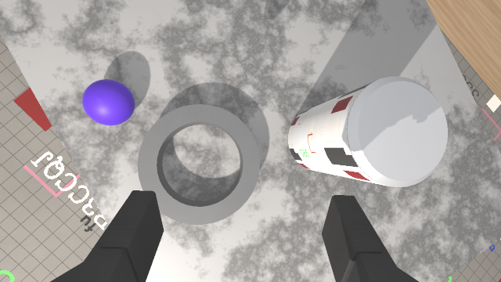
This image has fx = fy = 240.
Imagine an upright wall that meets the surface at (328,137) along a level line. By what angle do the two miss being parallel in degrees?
0°
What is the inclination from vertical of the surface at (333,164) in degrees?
0°
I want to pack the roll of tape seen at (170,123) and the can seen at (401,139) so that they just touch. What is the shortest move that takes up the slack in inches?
1.4 inches
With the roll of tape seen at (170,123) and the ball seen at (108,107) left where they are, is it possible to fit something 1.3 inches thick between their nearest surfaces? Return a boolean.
False
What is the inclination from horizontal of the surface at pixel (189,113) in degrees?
0°
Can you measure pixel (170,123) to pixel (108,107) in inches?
1.9 inches
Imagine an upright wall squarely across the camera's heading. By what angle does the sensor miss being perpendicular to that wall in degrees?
9°
